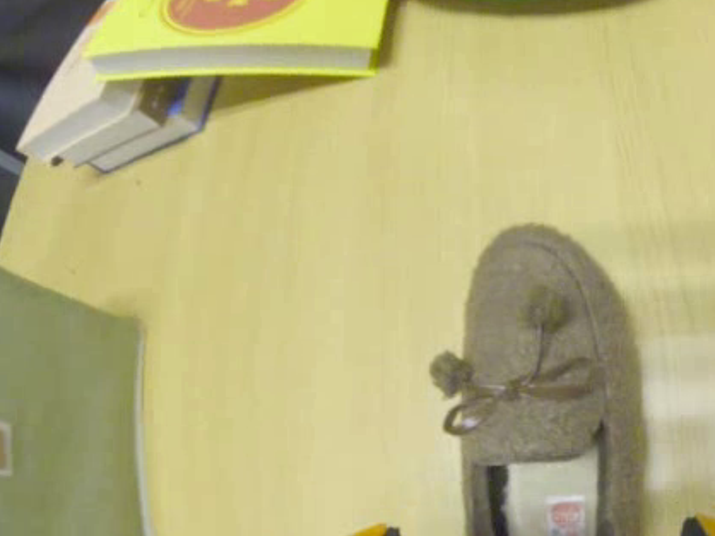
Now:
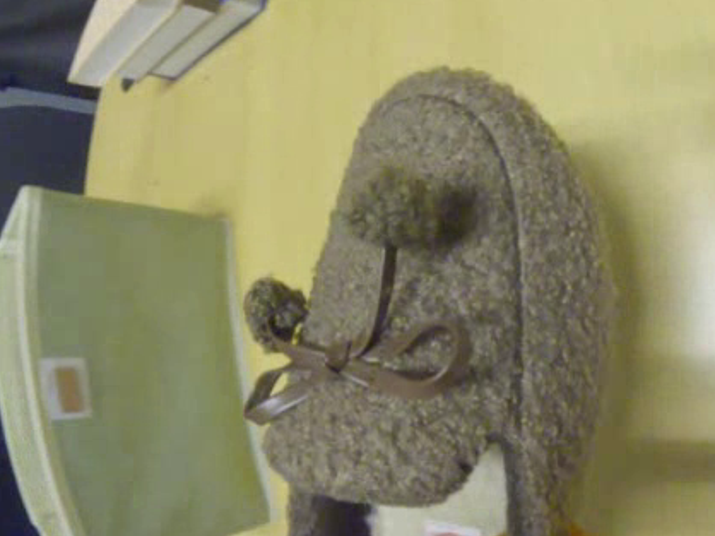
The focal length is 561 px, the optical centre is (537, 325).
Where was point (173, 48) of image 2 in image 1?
[115, 146]
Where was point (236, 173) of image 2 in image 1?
[155, 282]
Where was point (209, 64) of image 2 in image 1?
[142, 168]
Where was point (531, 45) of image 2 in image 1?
[420, 219]
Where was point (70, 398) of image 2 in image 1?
out of view
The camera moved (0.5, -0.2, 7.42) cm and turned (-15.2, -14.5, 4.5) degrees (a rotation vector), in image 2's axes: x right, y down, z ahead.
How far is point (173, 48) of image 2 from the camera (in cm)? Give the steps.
In image 1: (115, 146)
Lens distortion: too large to triangulate
Depth by eye ≈ 37.9 cm
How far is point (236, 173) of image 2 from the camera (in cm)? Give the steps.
In image 1: (155, 282)
Lens distortion: too large to triangulate
Depth by eye ≈ 38.3 cm
